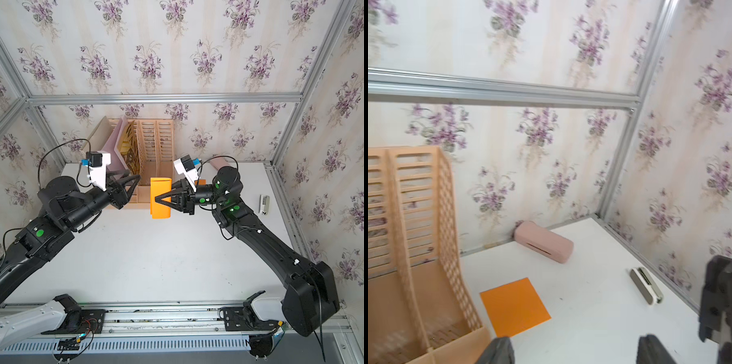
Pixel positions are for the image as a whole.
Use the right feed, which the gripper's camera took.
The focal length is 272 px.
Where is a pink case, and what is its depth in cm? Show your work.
Location: (543, 243)
Endpoints: (515, 227), (571, 255)
Size in pixels = sqrt((571 - 515)^2 + (255 - 227)^2) = 63 px
Real size: about 17.2 cm
Distance from the camera = focal length * real size / size in pixels = 272 * 17.2 / 63 = 74.3 cm
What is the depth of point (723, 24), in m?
0.673
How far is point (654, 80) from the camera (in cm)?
82.5
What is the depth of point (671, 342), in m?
0.622
